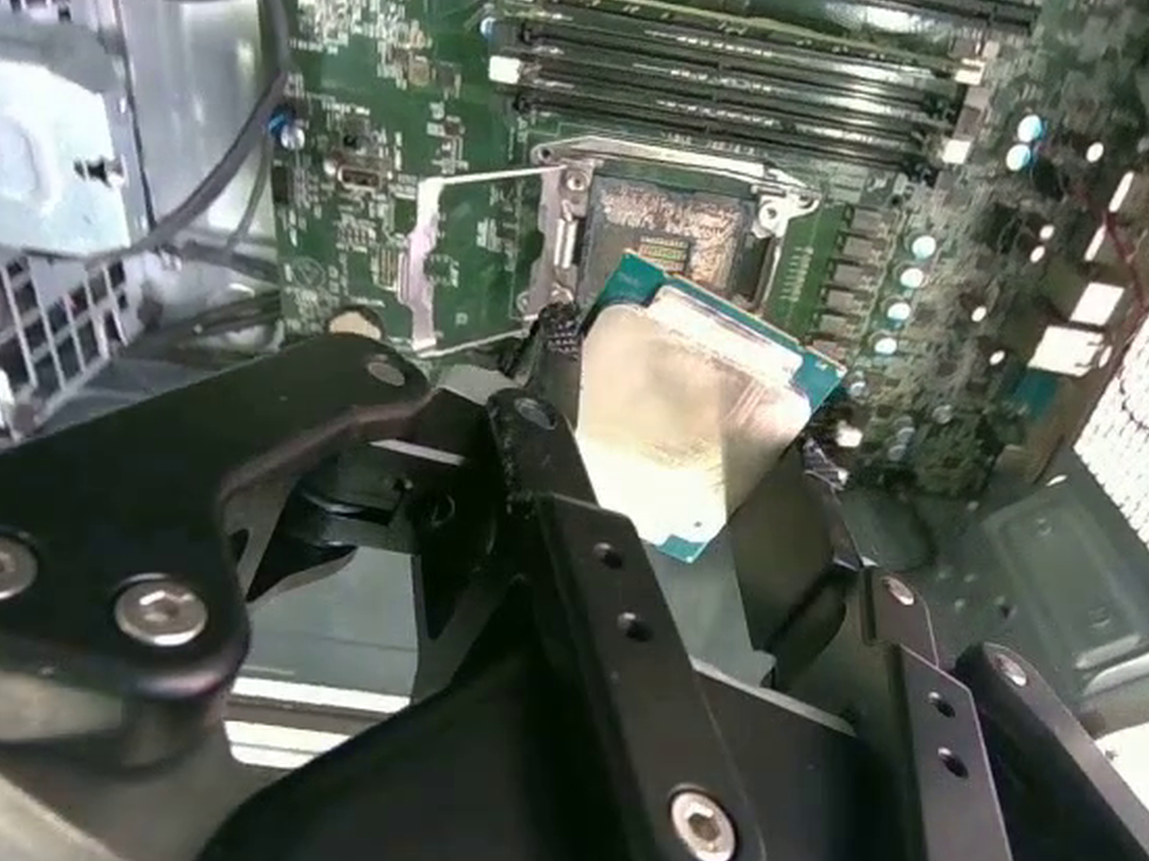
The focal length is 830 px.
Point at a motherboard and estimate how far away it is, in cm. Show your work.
Position in the image: (868, 157)
Edges: (278, 233), (1093, 233)
Apparent span = 1093 - 278 = 815 px
Actual span ≈ 29.5 cm
Depth = focal length · actual span / apparent span = 830 · 29.5 / 815 = 30.0 cm
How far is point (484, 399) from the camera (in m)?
0.12
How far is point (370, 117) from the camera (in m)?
0.28
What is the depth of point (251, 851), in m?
0.05
